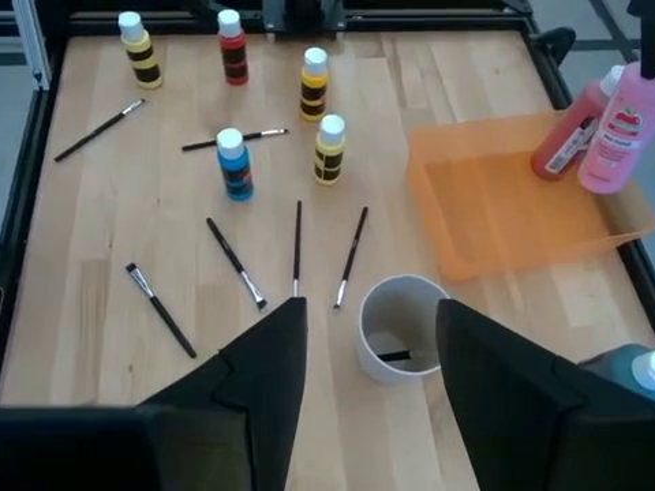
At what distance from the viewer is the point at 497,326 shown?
0.09 m

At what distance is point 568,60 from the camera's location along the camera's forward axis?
1992mm

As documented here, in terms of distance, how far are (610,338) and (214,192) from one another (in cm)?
50.1

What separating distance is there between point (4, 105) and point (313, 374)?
1.79 metres

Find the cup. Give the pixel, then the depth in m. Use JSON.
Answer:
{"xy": [395, 328], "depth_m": 0.467}

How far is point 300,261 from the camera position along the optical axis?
522mm

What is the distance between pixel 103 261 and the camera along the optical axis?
506 mm

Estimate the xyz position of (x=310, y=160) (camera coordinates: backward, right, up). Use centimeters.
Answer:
(-58.7, -2.2, 11.3)

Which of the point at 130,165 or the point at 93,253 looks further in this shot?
the point at 130,165

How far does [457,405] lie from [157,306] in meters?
0.44

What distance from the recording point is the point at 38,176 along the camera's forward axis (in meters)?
0.55

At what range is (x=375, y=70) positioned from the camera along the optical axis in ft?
2.19

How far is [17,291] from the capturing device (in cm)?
48.5

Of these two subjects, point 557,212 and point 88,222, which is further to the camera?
point 557,212

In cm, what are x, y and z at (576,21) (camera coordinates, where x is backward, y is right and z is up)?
(-212.6, 122.1, 110.0)

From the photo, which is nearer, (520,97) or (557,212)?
(557,212)

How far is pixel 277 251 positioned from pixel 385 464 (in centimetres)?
25.4

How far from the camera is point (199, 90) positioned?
627 millimetres

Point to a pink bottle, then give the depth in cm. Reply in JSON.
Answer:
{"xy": [624, 123], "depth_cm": 43.2}
